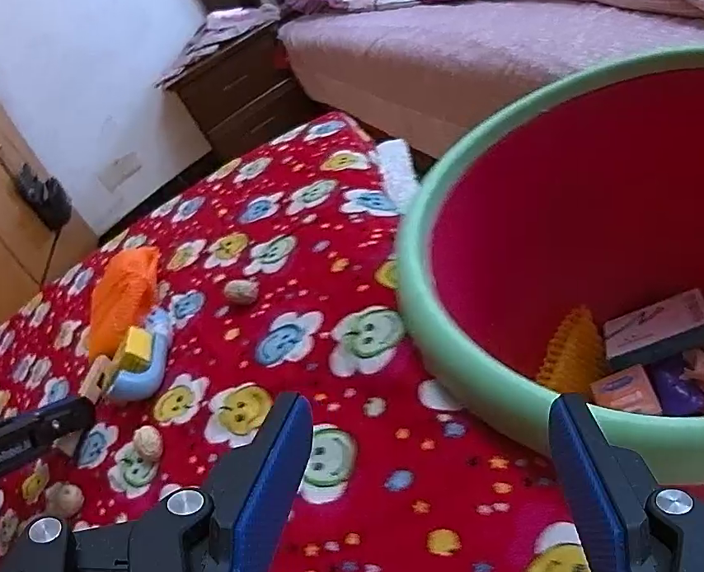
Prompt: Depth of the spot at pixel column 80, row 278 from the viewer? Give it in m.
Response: 0.488

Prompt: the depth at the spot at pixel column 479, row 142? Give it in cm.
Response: 26.8

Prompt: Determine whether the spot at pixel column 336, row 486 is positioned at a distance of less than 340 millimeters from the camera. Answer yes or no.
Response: Yes.

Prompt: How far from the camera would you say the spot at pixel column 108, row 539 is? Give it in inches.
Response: 3.0

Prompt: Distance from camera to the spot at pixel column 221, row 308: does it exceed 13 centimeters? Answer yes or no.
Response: Yes.

